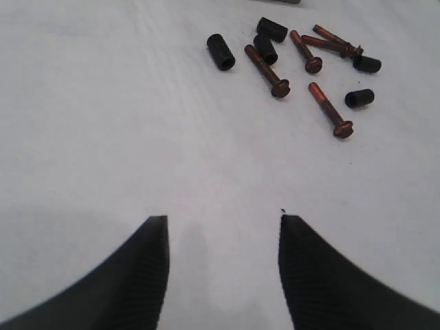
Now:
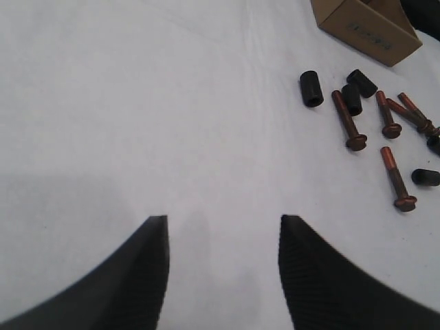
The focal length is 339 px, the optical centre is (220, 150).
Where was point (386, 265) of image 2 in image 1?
[339, 193]
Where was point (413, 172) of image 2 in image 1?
[345, 97]
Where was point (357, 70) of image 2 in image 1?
[263, 18]
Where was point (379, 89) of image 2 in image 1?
[291, 30]
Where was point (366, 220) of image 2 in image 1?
[309, 159]
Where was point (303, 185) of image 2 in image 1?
[238, 148]
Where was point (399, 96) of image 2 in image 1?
[313, 29]
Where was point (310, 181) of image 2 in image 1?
[244, 142]
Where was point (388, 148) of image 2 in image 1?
[314, 83]
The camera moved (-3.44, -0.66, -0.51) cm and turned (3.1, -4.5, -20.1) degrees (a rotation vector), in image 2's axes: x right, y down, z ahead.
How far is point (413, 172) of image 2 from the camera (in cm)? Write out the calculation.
Match in image 1: (345, 97)
Lens distortion: small
With the camera's turn undone = (345, 97) rotated by (-3.1, 4.5, 20.1) degrees = (383, 166)
Disparity in x = 383 − 413 = -30 px
Pixels from centre = 383 − 220 = 163 px
Depth = (focal length × move right − pixels from centre × move ahead) / disparity = (339 × (-3.44) − 163 × (-0.51)) / (-30) = (-1166.16 − (-83.13)) / (-30) = -1083.03 / (-30) = 36.1 cm
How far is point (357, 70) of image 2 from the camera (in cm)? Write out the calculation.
Match in image 1: (263, 18)
Lens distortion: small
With the camera's turn undone = (263, 18) rotated by (-3.1, 4.5, 20.1) degrees = (329, 63)
Disparity in x = 329 − 357 = -28 px
Pixels from centre = 329 − 220 = 109 px
Depth = (focal length × move right − pixels from centre × move ahead) / disparity = (339 × (-3.44) − 109 × (-0.51)) / (-28) = (-1166.16 − (-55.59)) / (-28) = -1110.57 / (-28) = 39.7 cm
